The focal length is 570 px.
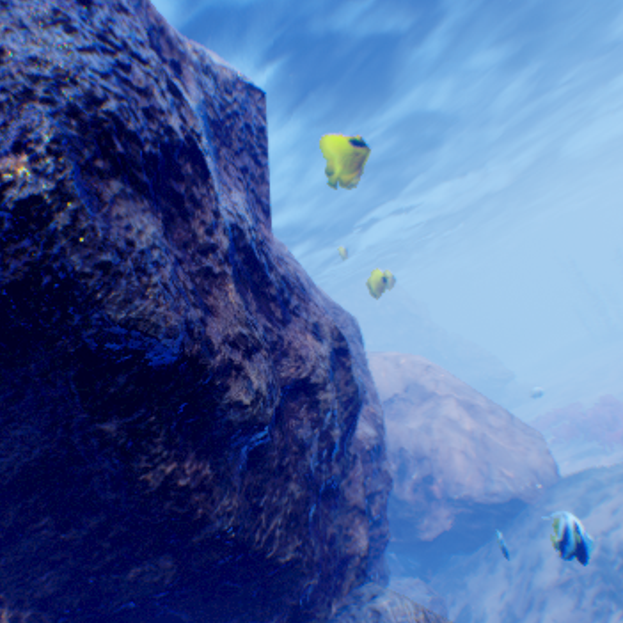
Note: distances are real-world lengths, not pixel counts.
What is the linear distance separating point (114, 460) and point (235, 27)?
406 inches

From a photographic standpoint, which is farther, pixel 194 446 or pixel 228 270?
pixel 228 270

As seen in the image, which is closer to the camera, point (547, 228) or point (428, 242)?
point (428, 242)

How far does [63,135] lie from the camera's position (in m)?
2.58

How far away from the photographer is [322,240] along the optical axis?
28560mm

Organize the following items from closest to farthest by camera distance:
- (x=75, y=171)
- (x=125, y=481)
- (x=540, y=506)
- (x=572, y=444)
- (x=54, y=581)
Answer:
(x=75, y=171), (x=125, y=481), (x=54, y=581), (x=540, y=506), (x=572, y=444)

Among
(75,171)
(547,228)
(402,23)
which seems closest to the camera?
(75,171)

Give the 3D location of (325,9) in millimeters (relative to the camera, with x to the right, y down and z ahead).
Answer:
(198, -6153, 12412)

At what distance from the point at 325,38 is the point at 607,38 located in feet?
46.1

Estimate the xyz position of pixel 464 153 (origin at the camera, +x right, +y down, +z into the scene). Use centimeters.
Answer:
(656, -685, 2680)

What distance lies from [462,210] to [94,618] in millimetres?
37026

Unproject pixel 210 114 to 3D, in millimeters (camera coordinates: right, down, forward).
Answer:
(-833, -1549, 4616)

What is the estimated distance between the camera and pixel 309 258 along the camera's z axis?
100 ft

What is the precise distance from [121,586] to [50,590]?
1.64 feet

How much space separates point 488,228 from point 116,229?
50573 millimetres

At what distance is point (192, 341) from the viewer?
313cm

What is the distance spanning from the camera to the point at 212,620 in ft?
14.9

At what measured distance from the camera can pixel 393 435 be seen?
12.7m

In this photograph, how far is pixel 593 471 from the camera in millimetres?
12500

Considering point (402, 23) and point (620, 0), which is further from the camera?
point (620, 0)

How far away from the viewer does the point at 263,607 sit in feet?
14.9

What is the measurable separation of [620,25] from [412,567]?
19693 millimetres

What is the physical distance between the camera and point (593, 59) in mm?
23779
